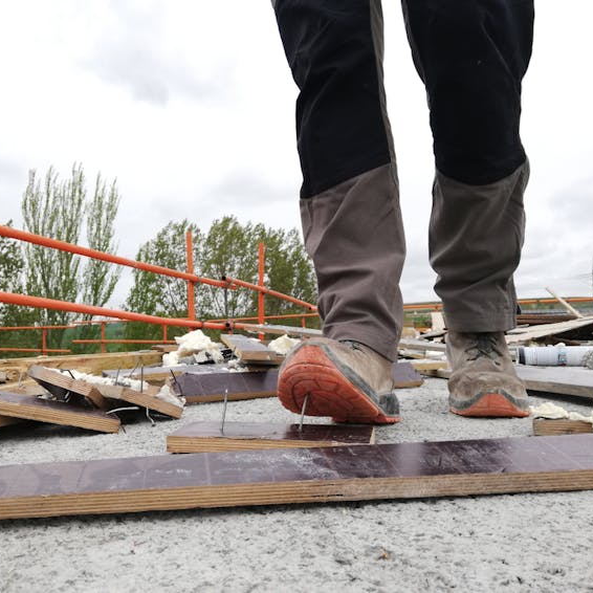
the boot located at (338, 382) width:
10.2cm
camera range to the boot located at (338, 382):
86.5cm
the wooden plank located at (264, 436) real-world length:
25.5cm
